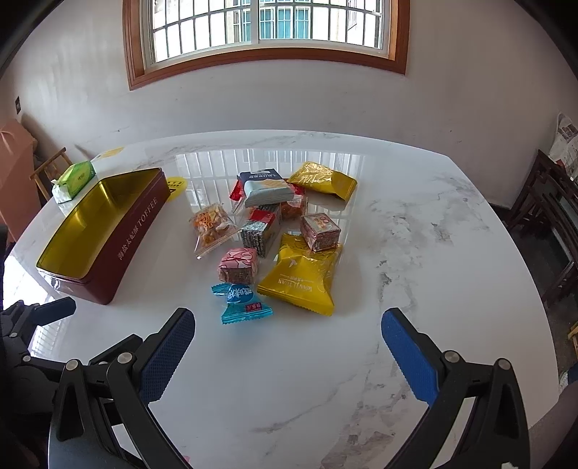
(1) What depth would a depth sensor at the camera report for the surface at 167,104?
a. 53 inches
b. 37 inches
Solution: b. 37 inches
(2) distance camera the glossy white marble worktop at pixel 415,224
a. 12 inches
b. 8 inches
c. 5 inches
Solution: a. 12 inches
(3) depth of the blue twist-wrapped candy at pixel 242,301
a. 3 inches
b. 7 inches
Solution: b. 7 inches
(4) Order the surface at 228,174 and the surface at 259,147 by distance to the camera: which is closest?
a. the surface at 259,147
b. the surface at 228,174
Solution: b. the surface at 228,174
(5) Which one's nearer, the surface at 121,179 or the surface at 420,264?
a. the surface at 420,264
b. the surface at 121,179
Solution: a. the surface at 420,264
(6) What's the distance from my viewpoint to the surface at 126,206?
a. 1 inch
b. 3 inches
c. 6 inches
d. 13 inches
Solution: d. 13 inches
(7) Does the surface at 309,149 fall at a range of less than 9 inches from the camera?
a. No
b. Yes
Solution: a. No
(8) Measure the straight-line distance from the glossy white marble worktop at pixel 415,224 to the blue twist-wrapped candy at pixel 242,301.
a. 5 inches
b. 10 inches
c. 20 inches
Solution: b. 10 inches
